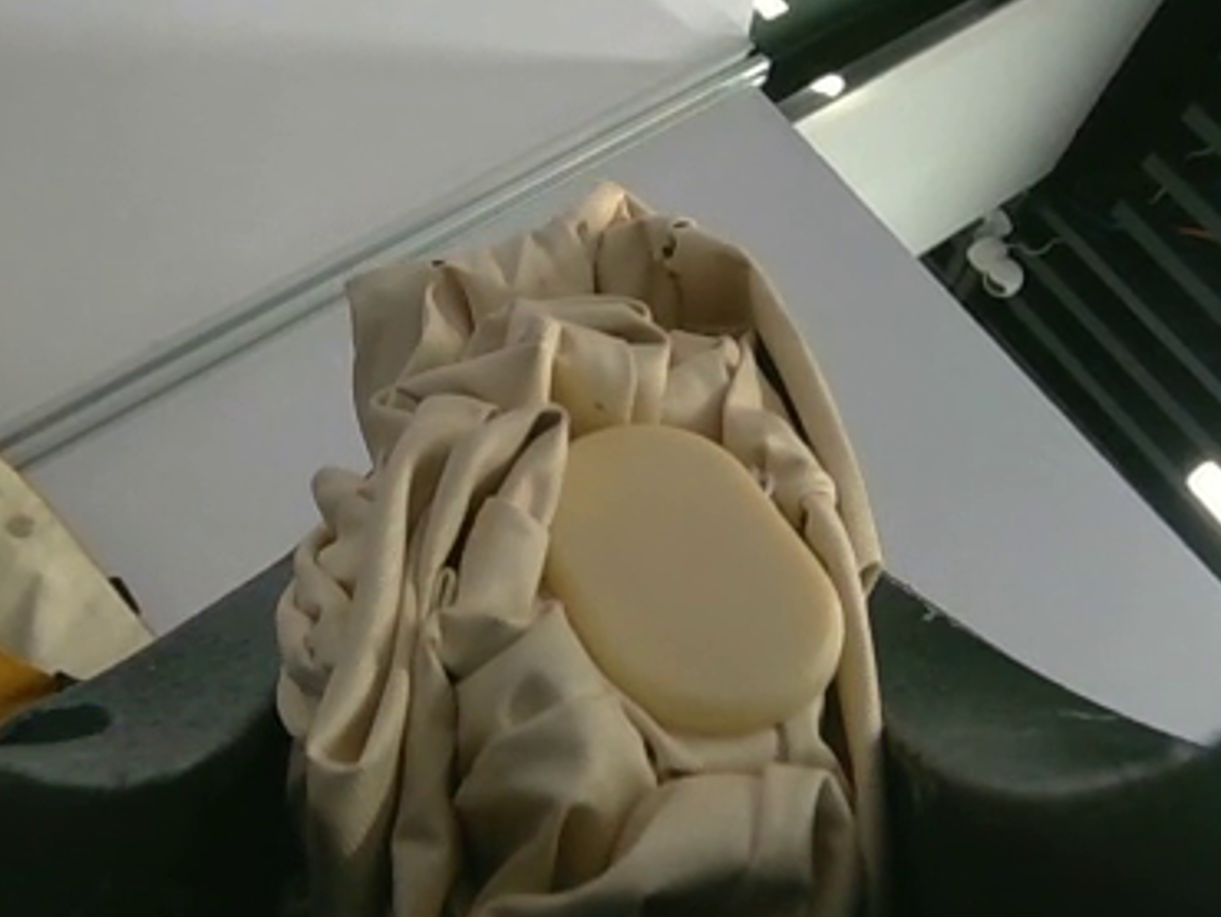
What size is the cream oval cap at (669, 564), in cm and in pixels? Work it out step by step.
Actual span: about 2.4 cm
Edges: (573, 442), (787, 714)
Span in the image = sqrt((787 - 573)^2 + (714 - 442)^2) = 346 px
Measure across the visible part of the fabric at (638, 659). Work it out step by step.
Actual span: about 4.0 cm
Edges: (280, 637), (873, 674)
Span in the image = sqrt((873 - 280)^2 + (674 - 637)^2) = 594 px
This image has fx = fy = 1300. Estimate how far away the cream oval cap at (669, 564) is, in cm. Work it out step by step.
Depth = focal length * actual span / span in the image = 1300 * 2.4 / 346 = 9.0 cm
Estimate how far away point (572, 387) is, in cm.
9.9
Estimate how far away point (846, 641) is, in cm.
8.8
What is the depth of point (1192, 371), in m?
2.462
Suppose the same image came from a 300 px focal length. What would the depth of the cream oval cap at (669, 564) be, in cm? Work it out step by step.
Depth = focal length * actual span / span in the image = 300 * 2.4 / 346 = 2.1 cm
